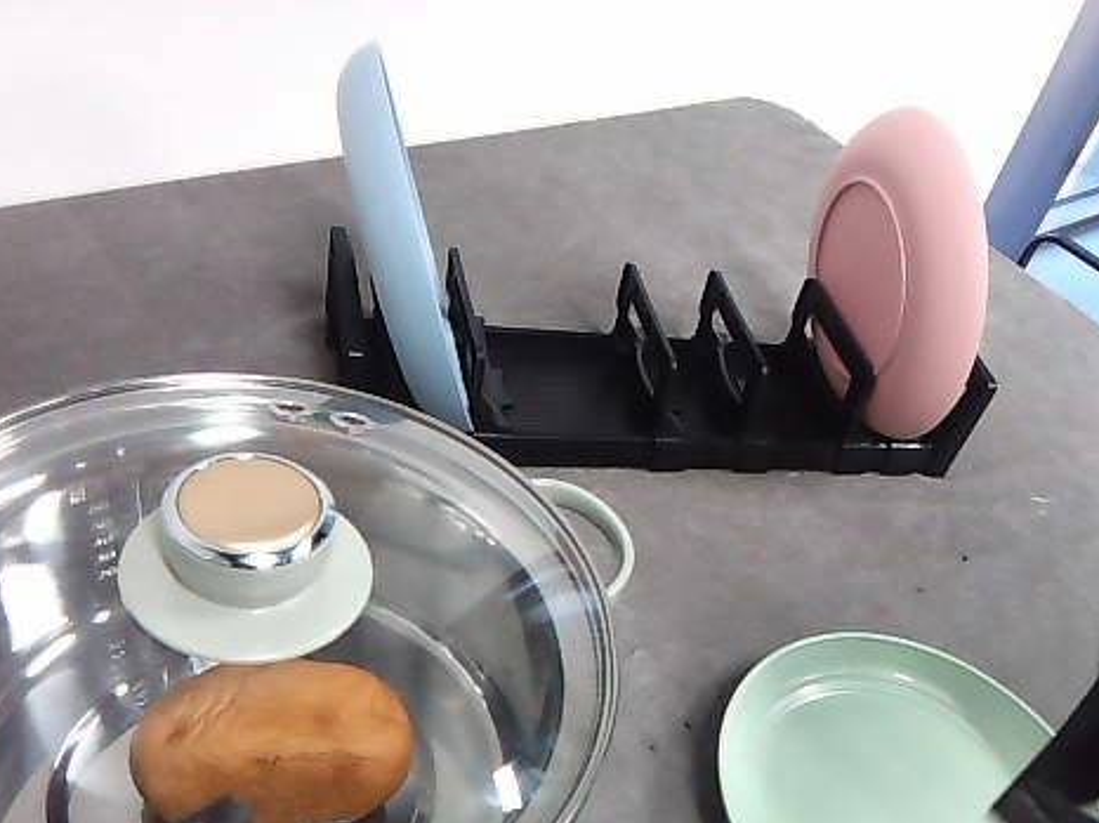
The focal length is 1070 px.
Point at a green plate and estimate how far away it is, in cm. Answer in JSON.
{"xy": [869, 751], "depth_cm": 55.6}
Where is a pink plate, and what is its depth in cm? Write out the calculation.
Location: (902, 234)
Opposite edges: (899, 109), (899, 437)
Size in pixels = 437 - 109 = 328 px
Real size ≈ 19.4 cm
Depth = focal length · real size / size in pixels = 1070 · 19.4 / 328 = 63.3 cm
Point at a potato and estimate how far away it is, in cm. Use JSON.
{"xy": [303, 739], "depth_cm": 36.7}
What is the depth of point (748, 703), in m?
0.54
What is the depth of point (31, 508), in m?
0.38
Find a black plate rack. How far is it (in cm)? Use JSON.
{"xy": [640, 397], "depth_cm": 70.4}
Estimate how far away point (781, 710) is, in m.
0.55
